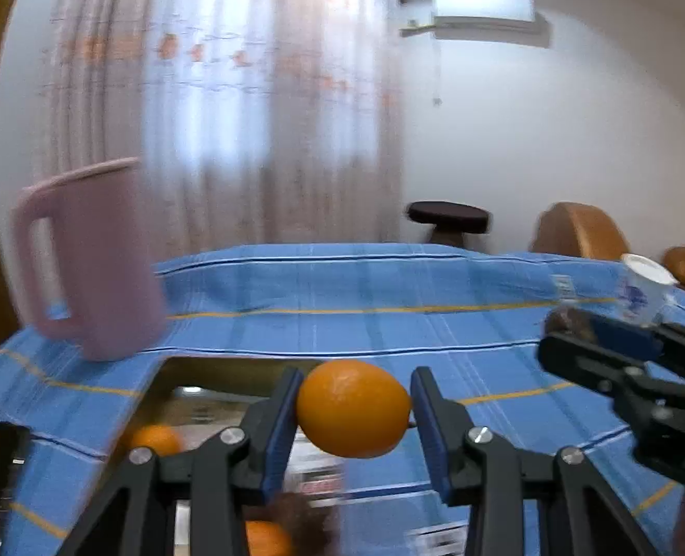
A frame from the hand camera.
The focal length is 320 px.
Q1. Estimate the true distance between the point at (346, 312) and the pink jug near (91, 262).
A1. Approx. 304 mm

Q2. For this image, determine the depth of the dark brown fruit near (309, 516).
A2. Approx. 122 mm

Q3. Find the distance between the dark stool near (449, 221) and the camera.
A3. Approx. 1993 mm

